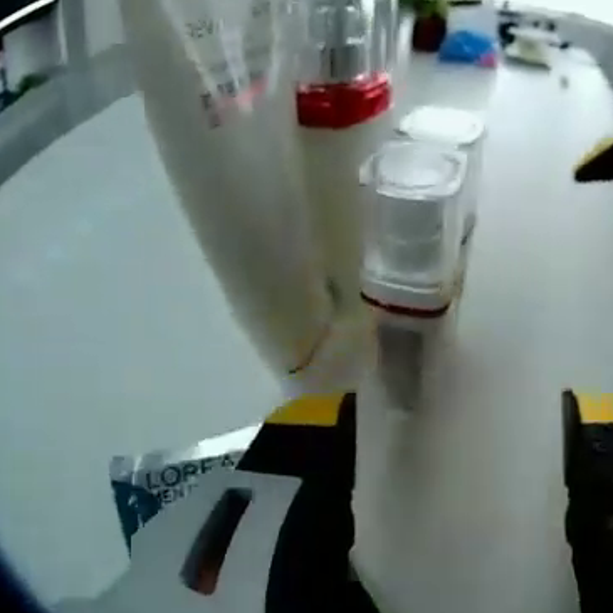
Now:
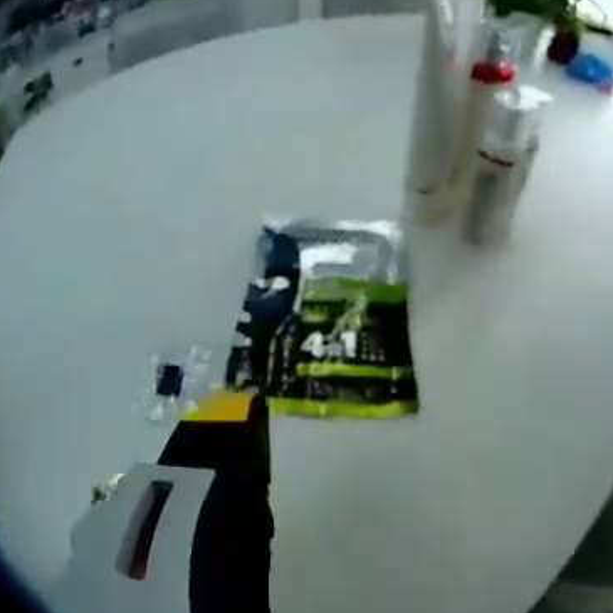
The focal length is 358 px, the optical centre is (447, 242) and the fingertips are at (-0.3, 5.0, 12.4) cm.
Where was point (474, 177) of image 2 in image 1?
[375, 325]
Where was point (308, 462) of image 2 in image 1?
out of view
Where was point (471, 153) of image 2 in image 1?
[348, 275]
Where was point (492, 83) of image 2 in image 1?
[350, 125]
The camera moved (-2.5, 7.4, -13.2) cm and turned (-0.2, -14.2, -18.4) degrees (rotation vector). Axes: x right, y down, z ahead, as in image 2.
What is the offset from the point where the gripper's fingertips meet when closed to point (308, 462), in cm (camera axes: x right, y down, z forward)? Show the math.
Same point in image 1: out of view, so can't triangulate
Depth ≈ 15.0 cm
Right of the camera ≈ -7.3 cm
Down from the camera ≈ 11.5 cm
From the fingertips = (right, down, depth) - fingertips = (-7.3, 11.5, 15.0) - (-0.3, 5.0, 12.4) = (-7.0, 6.5, 2.6) cm
Between the fingers? no
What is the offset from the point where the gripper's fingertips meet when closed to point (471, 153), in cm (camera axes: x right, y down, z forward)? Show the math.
Same point in image 1: (348, 275)
Lens distortion: small
With the camera's turn undone = (348, 275) rotated by (0.2, 14.2, 18.4) degrees = (433, 255)
Disparity in y = 255 - 153 = 102 px
Pixels from centre = 255 - 242 = 13 px
Depth = (focal length · move down - pixels from centre · move ahead) / disparity = (358 · 7.4 - 13 · (-13.2)) / 102 = (2649.2 - (-171.6)) / 102 = 2820.8 / 102 = 27.7 cm
Right of the camera = (x - centre x) · depth / focal length = (471 - 447) · 27.7 / 358 = 1.9 cm
Down from the camera = (y - centre y) · depth / focal length = (153 - 242) · 27.7 / 358 = -6.9 cm
From the fingertips = (right, down, depth) - fingertips = (1.9, -6.9, 27.7) - (-0.3, 5.0, 12.4) = (2.2, -11.9, 15.3) cm
Between the fingers? no
